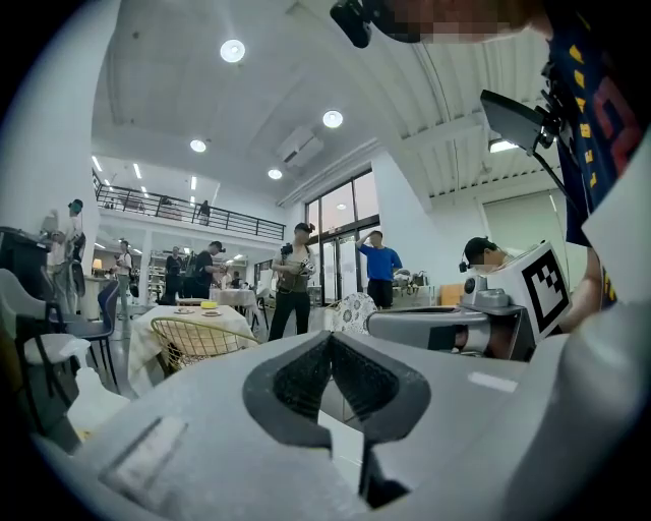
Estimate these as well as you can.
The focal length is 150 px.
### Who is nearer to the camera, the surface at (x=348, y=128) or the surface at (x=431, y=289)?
The surface at (x=431, y=289)

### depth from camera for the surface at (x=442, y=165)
6.4 ft

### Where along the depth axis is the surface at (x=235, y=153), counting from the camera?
14.0 ft

